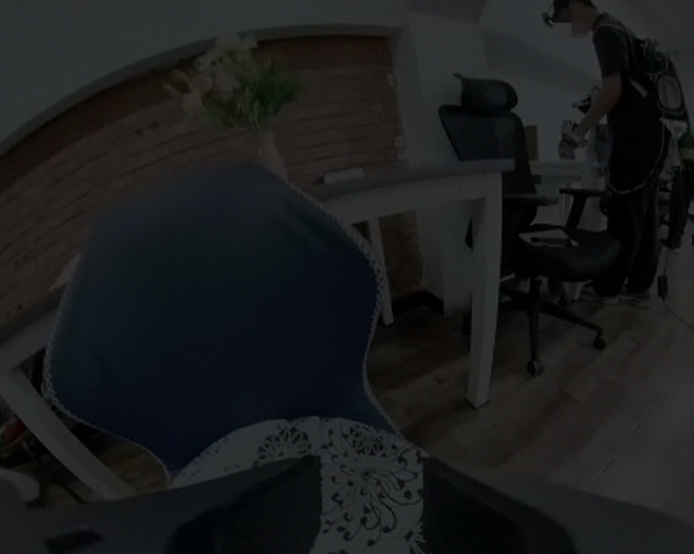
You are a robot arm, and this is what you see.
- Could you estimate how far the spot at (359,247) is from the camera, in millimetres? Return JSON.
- {"result_mm": 332}
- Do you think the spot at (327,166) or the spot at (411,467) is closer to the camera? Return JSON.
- {"result": "spot at (411,467)"}
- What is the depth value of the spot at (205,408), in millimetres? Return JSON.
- {"result_mm": 329}
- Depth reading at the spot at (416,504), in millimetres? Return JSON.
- {"result_mm": 206}
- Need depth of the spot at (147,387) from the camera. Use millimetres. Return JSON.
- {"result_mm": 306}
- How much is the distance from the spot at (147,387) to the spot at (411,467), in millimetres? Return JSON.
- {"result_mm": 370}
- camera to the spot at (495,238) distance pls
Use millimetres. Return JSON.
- {"result_mm": 584}
